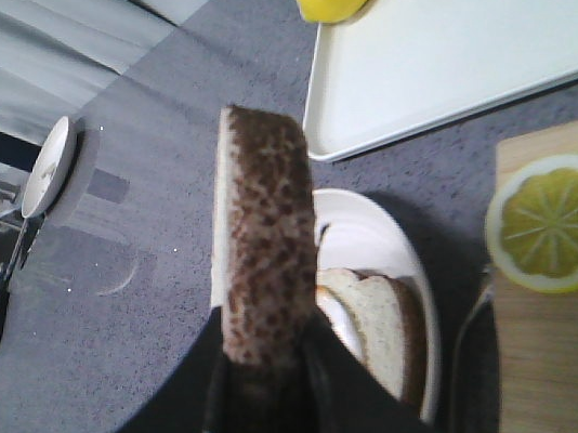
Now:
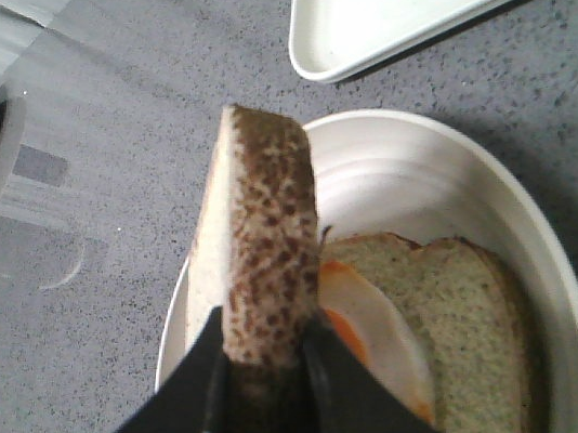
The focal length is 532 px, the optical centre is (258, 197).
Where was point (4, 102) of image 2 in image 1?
[82, 132]
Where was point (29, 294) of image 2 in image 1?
[100, 296]
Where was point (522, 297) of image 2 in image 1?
[410, 311]
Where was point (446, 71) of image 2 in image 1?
[396, 165]
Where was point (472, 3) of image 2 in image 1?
[410, 127]
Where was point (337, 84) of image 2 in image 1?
[333, 163]
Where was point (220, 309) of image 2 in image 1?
on the gripper
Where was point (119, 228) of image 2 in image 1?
[174, 245]
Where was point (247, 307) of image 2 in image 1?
moved
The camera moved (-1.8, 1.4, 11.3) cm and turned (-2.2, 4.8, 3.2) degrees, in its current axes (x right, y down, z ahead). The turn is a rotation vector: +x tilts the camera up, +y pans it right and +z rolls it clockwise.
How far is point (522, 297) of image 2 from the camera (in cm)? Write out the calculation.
Match in image 1: (410, 311)
Lens distortion: small
With the camera's turn undone = (410, 311) rotated by (2.2, -4.8, -3.2) degrees = (367, 281)
Shift in x = 367 - 522 = -155 px
Pixels from centre = 367 - 258 = 109 px
Depth = (focal length · move right - pixels from centre · move ahead) / shift = (532 · (-1.8) - 109 · 11.3) / (-155) = (-957.6 - 1231.7) / (-155) = -2189.3 / (-155) = 14.1 cm
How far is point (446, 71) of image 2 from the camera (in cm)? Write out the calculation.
Match in image 1: (396, 165)
Lens distortion: small
With the camera's turn undone = (396, 165) rotated by (2.2, -4.8, -3.2) degrees = (347, 139)
Shift in x = 347 - 446 = -99 px
Pixels from centre = 347 - 258 = 89 px
Depth = (focal length · move right - pixels from centre · move ahead) / shift = (532 · (-1.8) - 89 · 11.3) / (-99) = (-957.6 - 1005.7) / (-99) = -1963.3 / (-99) = 19.8 cm
